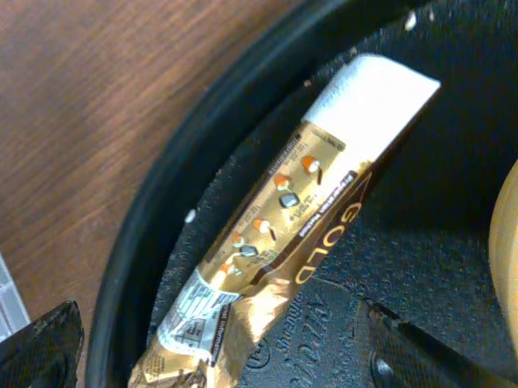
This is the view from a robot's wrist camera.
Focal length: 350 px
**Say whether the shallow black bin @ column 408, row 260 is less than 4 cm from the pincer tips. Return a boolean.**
False

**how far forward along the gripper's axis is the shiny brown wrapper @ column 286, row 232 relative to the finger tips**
Something like 0.9 cm.

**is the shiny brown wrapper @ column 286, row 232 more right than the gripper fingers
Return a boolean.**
True

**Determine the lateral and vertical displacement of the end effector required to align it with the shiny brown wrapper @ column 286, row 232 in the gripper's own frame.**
Go 1.8 cm to the right and 2.2 cm up.

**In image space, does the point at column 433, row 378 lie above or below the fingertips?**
In the photo, the point at column 433, row 378 is below the fingertips.

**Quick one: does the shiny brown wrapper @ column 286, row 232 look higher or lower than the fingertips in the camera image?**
The shiny brown wrapper @ column 286, row 232 is higher in the camera image.

